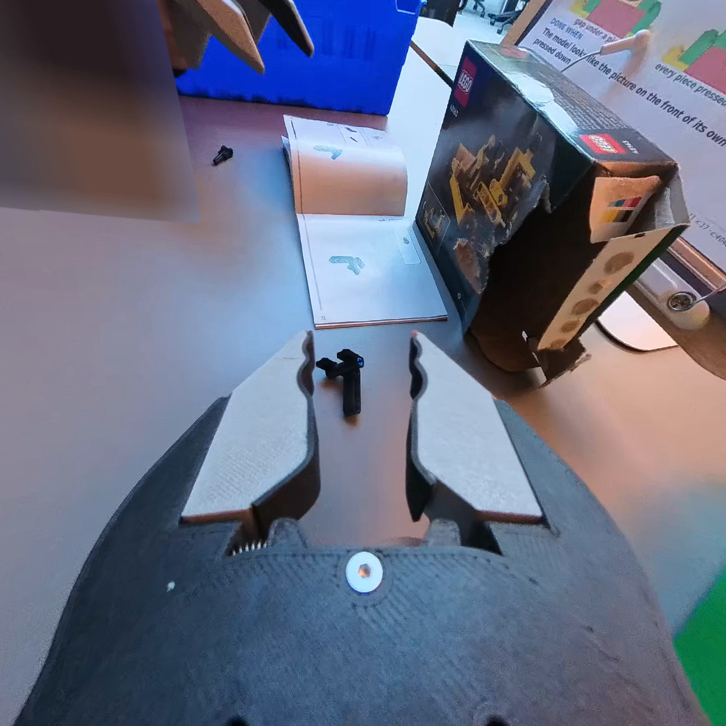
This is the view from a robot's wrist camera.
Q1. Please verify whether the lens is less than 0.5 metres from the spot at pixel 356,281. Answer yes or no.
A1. Yes

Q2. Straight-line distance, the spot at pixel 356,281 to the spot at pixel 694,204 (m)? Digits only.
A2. 0.212

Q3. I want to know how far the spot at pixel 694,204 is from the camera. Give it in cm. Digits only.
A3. 18.1

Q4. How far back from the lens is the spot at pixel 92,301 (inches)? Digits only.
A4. 7.4

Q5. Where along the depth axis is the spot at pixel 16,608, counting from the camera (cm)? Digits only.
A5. 11.6

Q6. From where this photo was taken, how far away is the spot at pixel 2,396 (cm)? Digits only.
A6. 15.2

